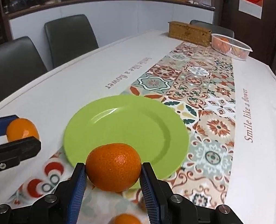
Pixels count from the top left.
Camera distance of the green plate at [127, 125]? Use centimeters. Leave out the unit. 32.1
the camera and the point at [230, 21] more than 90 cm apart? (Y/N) Y.
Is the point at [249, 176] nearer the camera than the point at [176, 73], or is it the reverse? point at [249, 176]
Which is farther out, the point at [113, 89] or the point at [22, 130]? point at [113, 89]
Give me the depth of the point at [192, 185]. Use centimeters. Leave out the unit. 23.2
